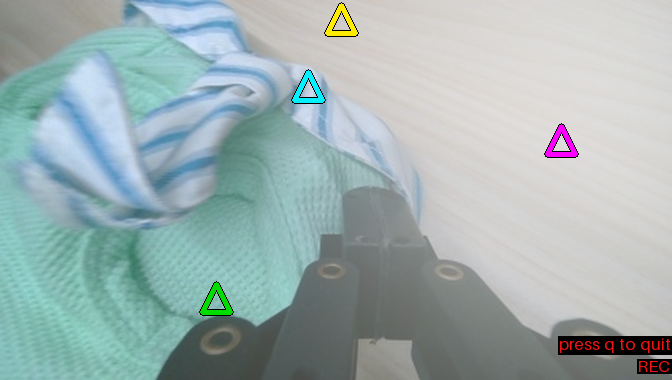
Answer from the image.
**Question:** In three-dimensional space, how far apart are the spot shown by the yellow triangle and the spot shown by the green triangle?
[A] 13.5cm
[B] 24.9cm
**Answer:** [A] 13.5cm

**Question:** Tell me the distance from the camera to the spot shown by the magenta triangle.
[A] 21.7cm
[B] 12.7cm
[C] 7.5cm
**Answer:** [B] 12.7cm

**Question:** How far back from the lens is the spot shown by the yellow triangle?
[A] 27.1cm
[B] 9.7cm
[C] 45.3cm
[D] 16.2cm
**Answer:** [D] 16.2cm

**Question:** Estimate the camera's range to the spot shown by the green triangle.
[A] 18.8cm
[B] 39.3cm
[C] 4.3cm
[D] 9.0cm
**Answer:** [D] 9.0cm

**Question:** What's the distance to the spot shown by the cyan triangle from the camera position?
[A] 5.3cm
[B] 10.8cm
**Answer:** [B] 10.8cm

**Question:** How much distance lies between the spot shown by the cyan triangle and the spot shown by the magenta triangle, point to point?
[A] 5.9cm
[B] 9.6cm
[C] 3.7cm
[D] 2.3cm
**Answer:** [B] 9.6cm

